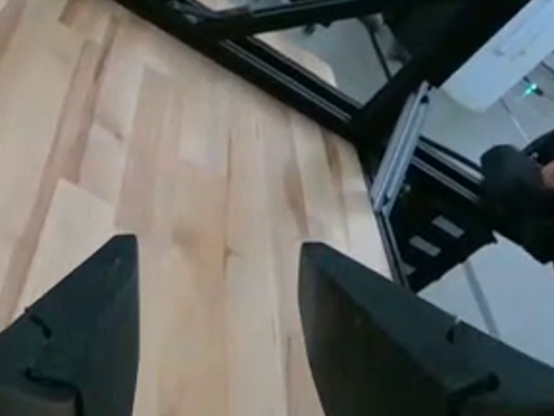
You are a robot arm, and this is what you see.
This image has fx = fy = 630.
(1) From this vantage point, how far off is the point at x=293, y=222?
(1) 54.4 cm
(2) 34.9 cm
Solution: 1
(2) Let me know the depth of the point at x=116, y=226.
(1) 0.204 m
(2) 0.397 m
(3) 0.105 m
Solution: 2
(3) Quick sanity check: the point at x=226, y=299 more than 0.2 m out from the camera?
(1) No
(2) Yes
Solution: 2
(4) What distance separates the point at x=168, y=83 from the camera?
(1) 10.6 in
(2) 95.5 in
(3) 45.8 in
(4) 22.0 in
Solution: 4
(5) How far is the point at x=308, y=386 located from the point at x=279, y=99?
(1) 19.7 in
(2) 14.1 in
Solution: 2
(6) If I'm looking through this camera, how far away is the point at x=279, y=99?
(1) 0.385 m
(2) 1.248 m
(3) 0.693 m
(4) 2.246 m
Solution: 3
